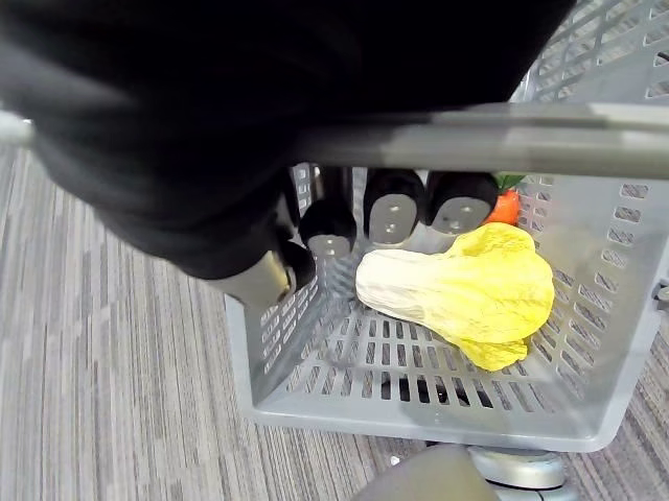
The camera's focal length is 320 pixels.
- Camera distance of the spot at (x=553, y=430)? A rough figure will do.
- 243 mm
- Is the spot at (x=114, y=391) farther from the camera than the spot at (x=305, y=484)? Reply YES or NO.
- YES
- Range to the spot at (x=428, y=133)? A rough figure will do.
- 75 mm
